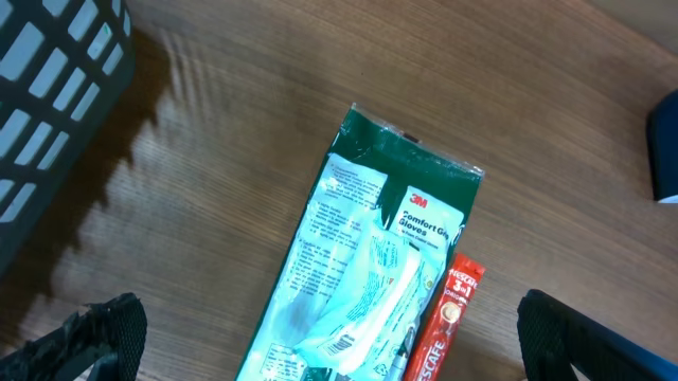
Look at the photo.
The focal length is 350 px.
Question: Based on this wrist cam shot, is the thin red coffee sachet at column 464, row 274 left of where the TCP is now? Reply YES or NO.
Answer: NO

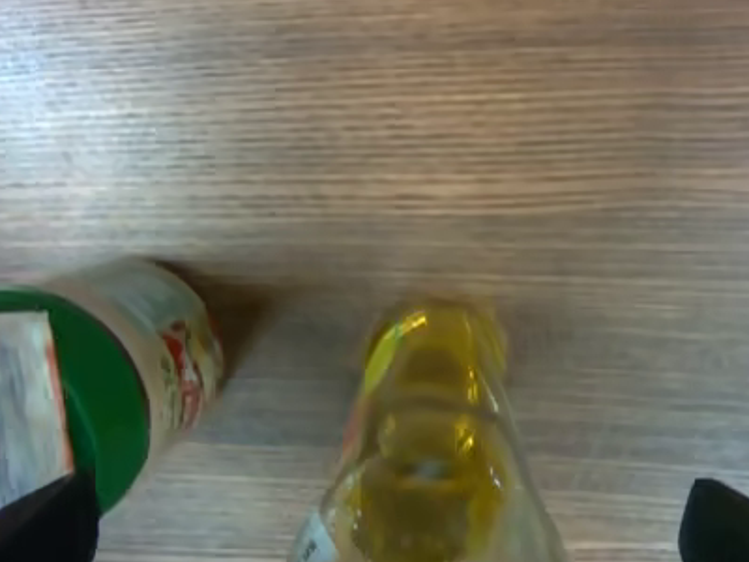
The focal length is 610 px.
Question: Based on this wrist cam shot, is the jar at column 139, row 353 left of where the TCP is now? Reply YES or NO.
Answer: YES

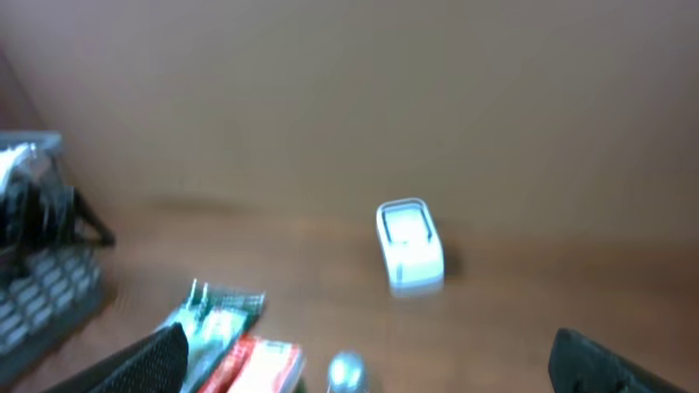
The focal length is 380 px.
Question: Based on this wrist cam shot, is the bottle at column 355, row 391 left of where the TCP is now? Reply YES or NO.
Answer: YES

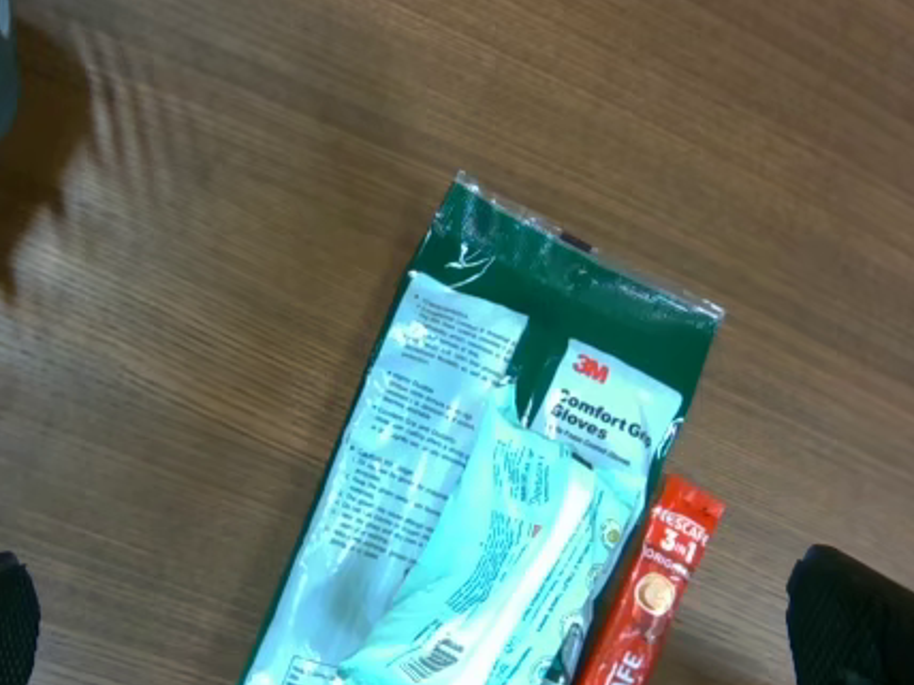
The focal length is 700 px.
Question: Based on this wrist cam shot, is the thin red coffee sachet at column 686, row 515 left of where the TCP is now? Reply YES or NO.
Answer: NO

